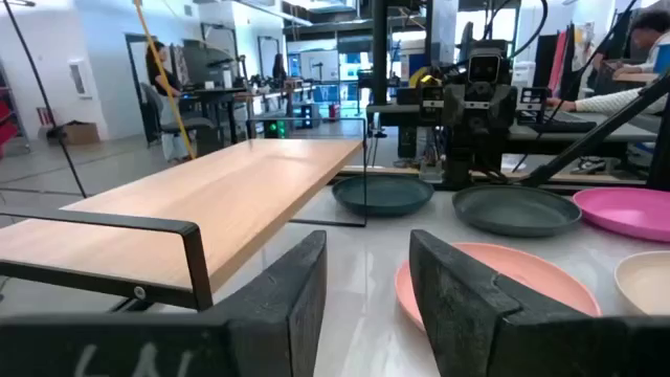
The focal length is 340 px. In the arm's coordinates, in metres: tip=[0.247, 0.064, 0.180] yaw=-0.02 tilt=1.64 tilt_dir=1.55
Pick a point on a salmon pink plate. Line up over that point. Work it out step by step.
Salmon pink plate: pixel (513, 262)
Spot straight below the gripper: (372, 364)
Error right in the picture: about 0.190 m
Error up in the picture: about 0.266 m
Picture right, in the arm's axes = (cos(yaw), sin(yaw)) = (cos(-0.02), sin(-0.02)) = (1.000, -0.020)
Picture up, in the arm's axes = (-sin(yaw), cos(yaw)) = (0.020, 1.000)
Move = error right * picture right + error up * picture up = 0.190 * (1.000, -0.020) + 0.266 * (0.020, 1.000) = (0.195, 0.262) m
Goal = tip + move = (0.247, 0.064) + (0.195, 0.262) = (0.442, 0.326) m
Distance to move = sqrt(0.195^2 + 0.262^2) = 0.327 m
Lined up before the move (within 0.02 m)? 0.327 >= 0.02, so no
